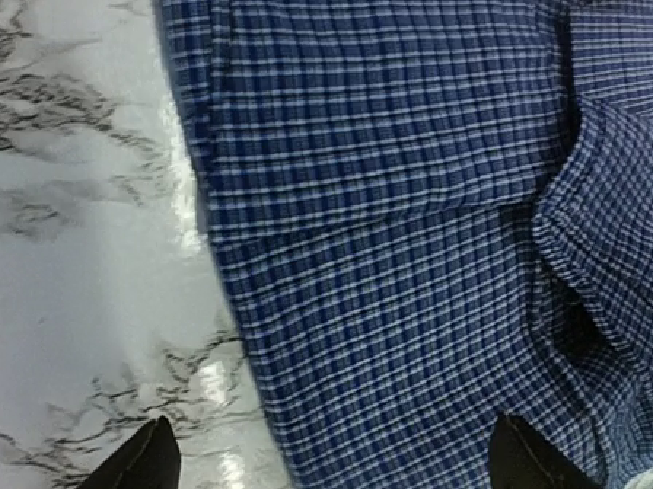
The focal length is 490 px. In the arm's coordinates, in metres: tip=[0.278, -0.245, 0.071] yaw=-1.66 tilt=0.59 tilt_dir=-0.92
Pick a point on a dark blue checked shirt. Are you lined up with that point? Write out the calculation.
Dark blue checked shirt: pixel (471, 213)
Going straight down, the gripper lands at: (251, 359)
Error right in the image ≈ 0.085 m
Error up in the image ≈ 0.041 m
Image right, in the arm's axes = (cos(yaw), sin(yaw)) = (cos(-1.66), sin(-1.66)) = (-0.089, -0.996)
Image up, in the arm's axes = (-sin(yaw), cos(yaw)) = (0.996, -0.089)
Move = error right * image right + error up * image up = 0.085 * (-0.089, -0.996) + 0.041 * (0.996, -0.089) = (0.033, -0.088) m
New position = tip + move = (0.278, -0.245) + (0.033, -0.088) = (0.311, -0.333) m
Distance to move = sqrt(0.033^2 + (-0.088)^2) = 0.094 m
Lined up (within 0.02 m)? 0.094 >= 0.02, so no
